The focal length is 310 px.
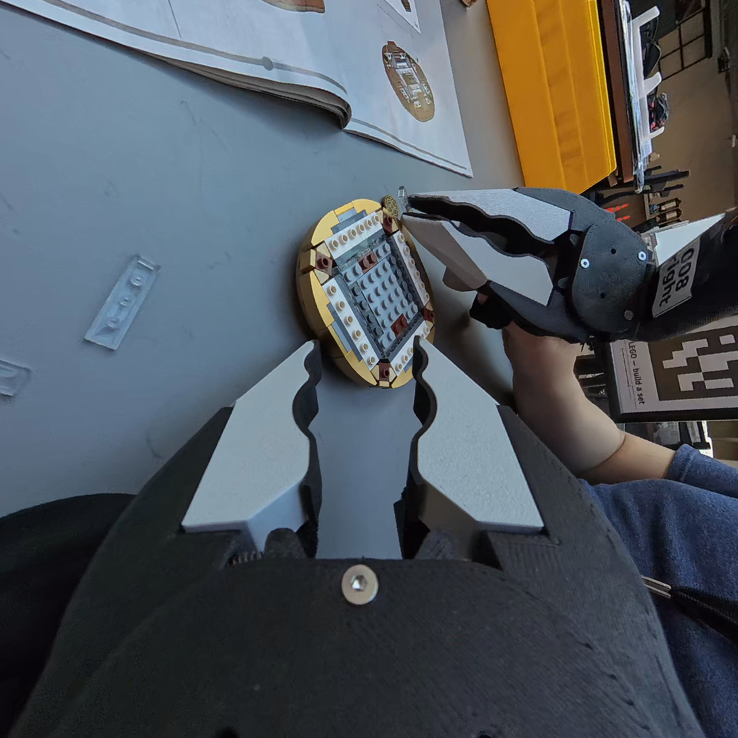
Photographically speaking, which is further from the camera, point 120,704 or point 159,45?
point 159,45

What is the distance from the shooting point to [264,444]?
0.264ft

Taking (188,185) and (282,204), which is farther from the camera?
(282,204)

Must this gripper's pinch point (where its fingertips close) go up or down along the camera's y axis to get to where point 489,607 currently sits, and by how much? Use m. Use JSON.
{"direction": "down", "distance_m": 0.051}

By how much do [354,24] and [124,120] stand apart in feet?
0.59

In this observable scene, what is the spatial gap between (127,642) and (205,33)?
7.48 inches

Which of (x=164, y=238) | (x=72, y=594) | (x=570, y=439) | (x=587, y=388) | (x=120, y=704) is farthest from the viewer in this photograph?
(x=587, y=388)

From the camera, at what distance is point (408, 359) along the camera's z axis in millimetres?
183

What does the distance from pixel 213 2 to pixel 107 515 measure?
0.623 feet

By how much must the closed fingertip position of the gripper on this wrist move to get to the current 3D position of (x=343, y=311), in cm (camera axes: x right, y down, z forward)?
(-1.2, -1.3, -0.5)

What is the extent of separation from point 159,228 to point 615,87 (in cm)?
180.4

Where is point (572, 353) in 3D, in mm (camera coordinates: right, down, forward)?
(181, -14, 275)

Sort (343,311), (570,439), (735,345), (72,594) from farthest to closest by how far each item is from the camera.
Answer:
1. (735,345)
2. (570,439)
3. (343,311)
4. (72,594)

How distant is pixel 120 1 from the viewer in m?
0.11

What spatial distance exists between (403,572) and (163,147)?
0.15 meters

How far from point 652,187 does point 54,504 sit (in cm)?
217.2

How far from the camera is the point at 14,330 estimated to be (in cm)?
8.3

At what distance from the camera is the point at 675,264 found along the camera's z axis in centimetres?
18.0

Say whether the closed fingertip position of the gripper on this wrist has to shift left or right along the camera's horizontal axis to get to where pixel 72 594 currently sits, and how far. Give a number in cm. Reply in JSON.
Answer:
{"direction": "left", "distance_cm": 7.1}

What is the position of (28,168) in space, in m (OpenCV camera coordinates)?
(-0.096, -0.057, 0.087)

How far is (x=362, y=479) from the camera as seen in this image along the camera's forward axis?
0.566 feet

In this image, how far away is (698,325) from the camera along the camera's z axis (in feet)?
0.58

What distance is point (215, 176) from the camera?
126mm

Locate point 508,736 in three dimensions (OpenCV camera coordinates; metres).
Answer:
(0.017, 0.044, 0.037)

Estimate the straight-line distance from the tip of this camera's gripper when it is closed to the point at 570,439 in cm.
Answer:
31.9

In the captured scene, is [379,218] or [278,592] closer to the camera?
[278,592]

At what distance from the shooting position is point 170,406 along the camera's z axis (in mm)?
108
